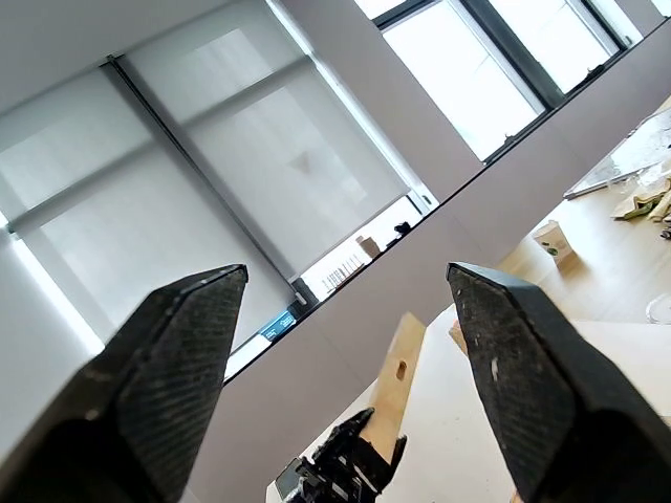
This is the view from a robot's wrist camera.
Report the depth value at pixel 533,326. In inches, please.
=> 2.4 inches from the camera.
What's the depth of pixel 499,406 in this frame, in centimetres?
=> About 7.3 centimetres from the camera.
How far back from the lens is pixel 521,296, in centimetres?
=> I'd say 6.8 centimetres.
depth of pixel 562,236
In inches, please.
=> Close to 31.8 inches.
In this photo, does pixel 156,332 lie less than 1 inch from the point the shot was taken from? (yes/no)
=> No
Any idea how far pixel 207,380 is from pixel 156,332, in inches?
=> Estimated: 0.9 inches.
